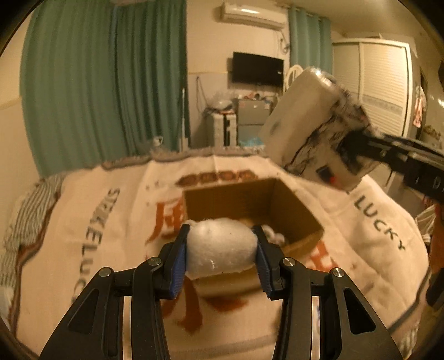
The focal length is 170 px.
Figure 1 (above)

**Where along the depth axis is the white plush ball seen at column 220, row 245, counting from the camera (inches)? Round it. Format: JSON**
{"value_in": 4}

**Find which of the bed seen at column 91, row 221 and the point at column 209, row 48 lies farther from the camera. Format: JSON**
{"value": "point at column 209, row 48"}

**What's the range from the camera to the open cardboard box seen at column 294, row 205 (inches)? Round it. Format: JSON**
{"value_in": 13}

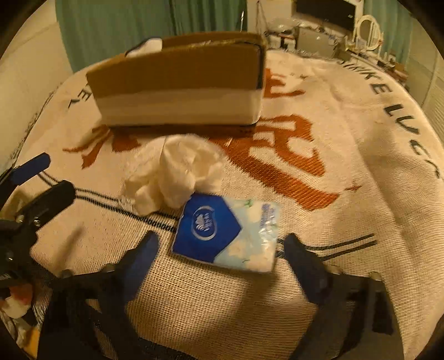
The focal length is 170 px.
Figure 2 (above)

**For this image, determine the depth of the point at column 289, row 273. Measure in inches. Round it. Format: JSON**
{"value_in": 4}

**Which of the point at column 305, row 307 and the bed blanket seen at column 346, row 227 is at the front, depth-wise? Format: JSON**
{"value": "point at column 305, row 307"}

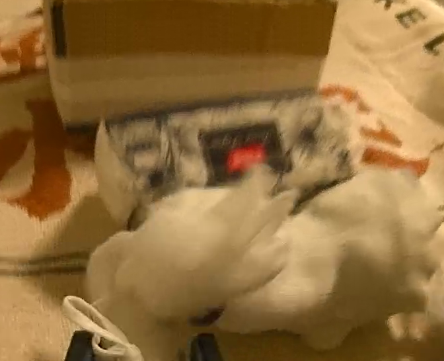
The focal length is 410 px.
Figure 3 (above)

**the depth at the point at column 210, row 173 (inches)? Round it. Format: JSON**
{"value_in": 7}

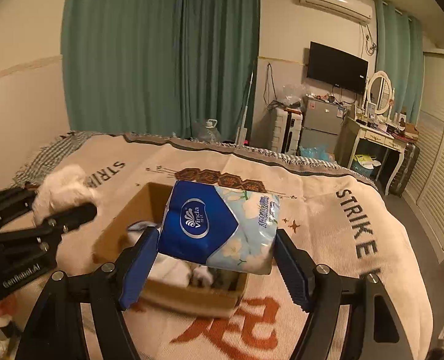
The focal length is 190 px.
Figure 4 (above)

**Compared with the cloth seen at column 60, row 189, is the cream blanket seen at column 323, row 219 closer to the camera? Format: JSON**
{"value": false}

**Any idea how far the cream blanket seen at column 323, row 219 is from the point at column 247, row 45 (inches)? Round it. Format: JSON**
{"value_in": 82}

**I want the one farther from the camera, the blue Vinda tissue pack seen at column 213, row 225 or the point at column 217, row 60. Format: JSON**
{"value": "point at column 217, row 60"}

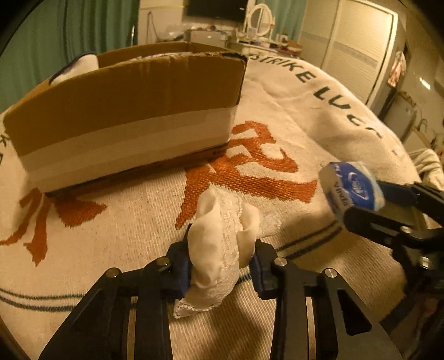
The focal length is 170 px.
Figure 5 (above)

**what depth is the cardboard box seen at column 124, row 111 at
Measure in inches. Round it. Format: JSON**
{"value_in": 4}

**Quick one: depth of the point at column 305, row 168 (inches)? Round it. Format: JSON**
{"value_in": 8}

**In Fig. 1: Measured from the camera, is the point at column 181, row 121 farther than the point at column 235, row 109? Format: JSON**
{"value": true}

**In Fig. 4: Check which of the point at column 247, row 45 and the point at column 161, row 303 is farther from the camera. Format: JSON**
{"value": "point at column 247, row 45"}

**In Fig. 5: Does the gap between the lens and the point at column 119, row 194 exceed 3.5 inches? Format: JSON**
{"value": true}

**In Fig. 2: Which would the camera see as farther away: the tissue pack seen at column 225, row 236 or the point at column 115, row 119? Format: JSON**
{"value": "point at column 115, row 119"}

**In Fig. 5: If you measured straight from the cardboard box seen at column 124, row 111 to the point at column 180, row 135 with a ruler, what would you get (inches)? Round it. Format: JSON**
{"value_in": 2}

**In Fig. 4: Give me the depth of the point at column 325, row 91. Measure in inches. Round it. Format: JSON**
{"value_in": 67}

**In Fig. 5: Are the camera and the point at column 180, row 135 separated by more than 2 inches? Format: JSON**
{"value": true}

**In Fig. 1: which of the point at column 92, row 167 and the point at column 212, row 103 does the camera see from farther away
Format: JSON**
{"value": "point at column 212, row 103"}

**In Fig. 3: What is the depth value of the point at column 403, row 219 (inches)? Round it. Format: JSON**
{"value_in": 7}

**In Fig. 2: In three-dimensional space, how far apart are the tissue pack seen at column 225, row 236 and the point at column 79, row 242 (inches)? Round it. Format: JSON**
{"value_in": 6}

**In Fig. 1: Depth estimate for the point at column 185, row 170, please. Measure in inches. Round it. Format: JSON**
{"value_in": 23}

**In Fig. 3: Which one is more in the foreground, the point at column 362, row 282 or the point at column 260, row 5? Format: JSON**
{"value": "point at column 362, row 282"}

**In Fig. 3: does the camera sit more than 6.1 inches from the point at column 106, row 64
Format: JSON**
{"value": true}

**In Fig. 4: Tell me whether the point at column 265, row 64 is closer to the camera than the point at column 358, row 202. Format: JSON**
{"value": false}

